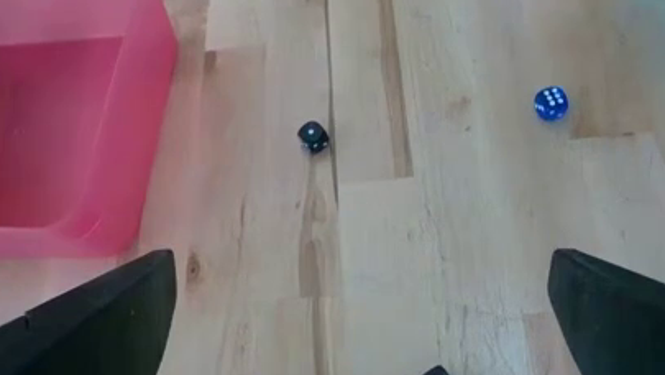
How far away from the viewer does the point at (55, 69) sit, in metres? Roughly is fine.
0.38 metres
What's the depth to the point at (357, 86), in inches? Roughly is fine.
13 inches
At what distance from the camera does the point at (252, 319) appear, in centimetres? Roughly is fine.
28 centimetres
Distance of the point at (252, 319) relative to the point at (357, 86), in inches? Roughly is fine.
6 inches
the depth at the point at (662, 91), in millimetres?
301 millimetres
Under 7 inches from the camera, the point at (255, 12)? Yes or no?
No
